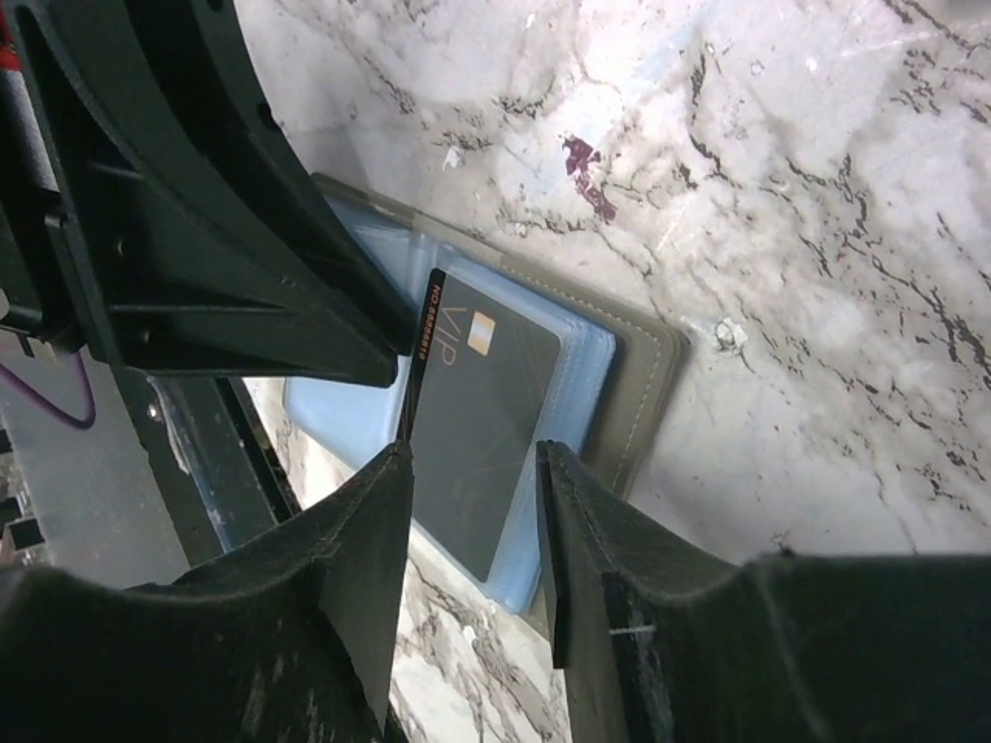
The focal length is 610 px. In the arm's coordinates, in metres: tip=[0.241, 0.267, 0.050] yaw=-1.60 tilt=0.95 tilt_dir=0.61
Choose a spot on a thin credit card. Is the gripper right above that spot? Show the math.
Thin credit card: pixel (483, 359)
Going straight down, the gripper lands at: (535, 435)
Gap right in the picture ~ -0.019 m
Gap up in the picture ~ 0.019 m
Picture right, in the arm's axes = (cos(yaw), sin(yaw)) = (cos(-1.60), sin(-1.60)) = (-0.029, -1.000)
Picture up, in the arm's axes = (-sin(yaw), cos(yaw)) = (1.000, -0.029)
Move = gap right * picture right + gap up * picture up = -0.019 * (-0.029, -1.000) + 0.019 * (1.000, -0.029) = (0.020, 0.018) m
Goal = tip + move = (0.241, 0.267) + (0.020, 0.018) = (0.261, 0.285) m
Length of the move = sqrt(0.020**2 + 0.018**2) = 0.027 m
Lined up (within 0.02 m)? 0.027 >= 0.02, so no
